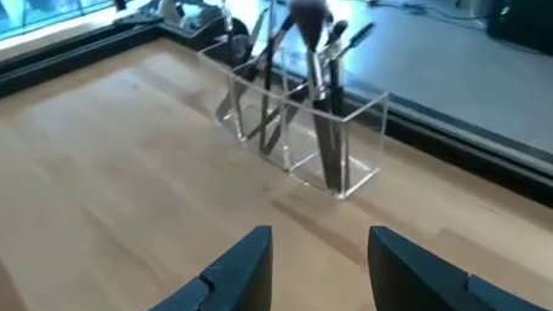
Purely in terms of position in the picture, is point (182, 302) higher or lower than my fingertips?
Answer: lower
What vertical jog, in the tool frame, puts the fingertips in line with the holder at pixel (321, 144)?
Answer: down 3 cm
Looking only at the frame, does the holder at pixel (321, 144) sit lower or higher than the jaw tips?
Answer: higher
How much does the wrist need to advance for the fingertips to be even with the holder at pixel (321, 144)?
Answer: about 21 cm
